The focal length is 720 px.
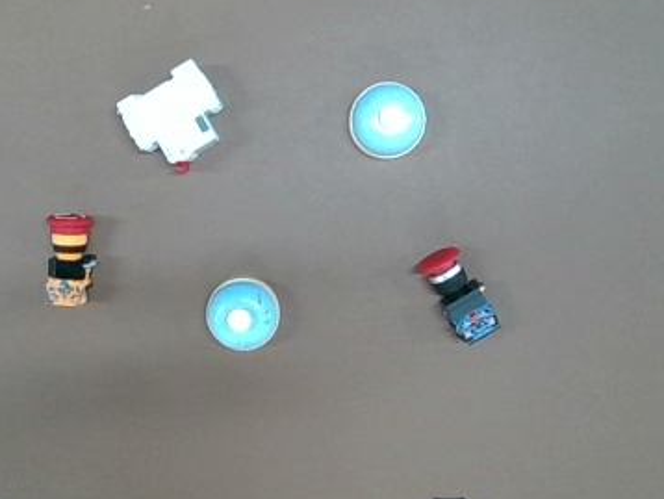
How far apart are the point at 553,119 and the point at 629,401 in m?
0.26

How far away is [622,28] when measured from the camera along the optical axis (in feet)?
2.05

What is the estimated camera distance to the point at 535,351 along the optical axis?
646 mm

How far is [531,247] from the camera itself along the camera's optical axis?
638mm

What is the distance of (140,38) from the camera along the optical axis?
0.61 metres

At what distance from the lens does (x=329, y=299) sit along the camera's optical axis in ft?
2.08

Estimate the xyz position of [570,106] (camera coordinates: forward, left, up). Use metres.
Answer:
(0.628, -0.201, 0.121)

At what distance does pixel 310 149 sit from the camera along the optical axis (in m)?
0.62

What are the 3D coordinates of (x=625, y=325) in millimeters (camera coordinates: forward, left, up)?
(647, -254, -66)

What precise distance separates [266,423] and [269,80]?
0.30m

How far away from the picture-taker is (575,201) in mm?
636

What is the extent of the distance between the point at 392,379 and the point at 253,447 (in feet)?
0.46

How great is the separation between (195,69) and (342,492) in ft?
1.29

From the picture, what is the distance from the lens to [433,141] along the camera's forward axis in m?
0.63

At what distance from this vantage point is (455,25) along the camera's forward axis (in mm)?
618

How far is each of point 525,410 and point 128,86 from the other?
0.45 m

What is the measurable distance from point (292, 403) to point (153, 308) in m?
0.15

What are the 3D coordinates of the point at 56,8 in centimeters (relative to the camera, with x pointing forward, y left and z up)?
(60.1, 23.8, 20.9)
